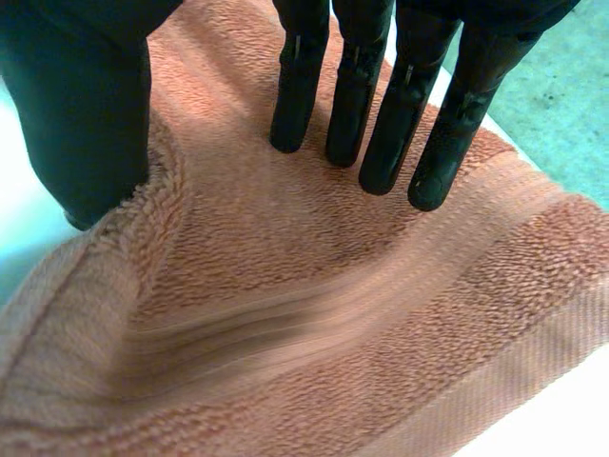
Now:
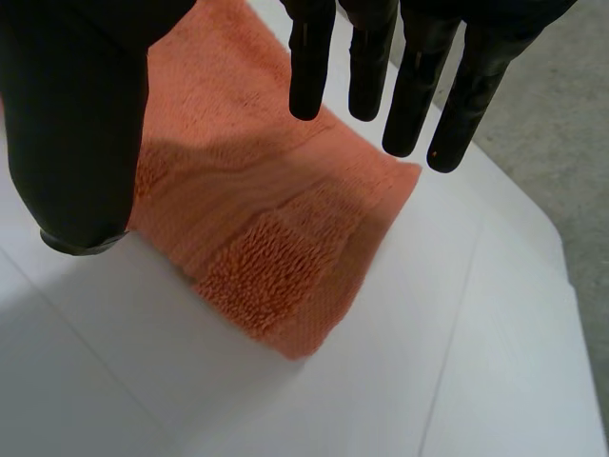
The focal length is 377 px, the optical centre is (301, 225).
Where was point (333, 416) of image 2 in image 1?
out of view
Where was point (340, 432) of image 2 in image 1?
out of view
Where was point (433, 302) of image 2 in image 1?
out of view
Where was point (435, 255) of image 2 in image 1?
out of view
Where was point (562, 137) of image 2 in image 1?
out of view
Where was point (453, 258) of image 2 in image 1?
out of view
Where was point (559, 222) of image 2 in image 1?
out of view
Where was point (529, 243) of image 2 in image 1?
out of view
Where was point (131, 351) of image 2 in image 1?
out of view
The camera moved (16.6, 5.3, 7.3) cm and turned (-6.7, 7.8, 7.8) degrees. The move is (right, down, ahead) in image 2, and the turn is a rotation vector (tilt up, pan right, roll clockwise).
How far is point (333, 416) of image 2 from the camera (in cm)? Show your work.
In image 1: out of view, so can't triangulate
Depth ≈ 13.8 cm
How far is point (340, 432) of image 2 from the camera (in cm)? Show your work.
In image 1: out of view, so can't triangulate
Depth ≈ 13.6 cm
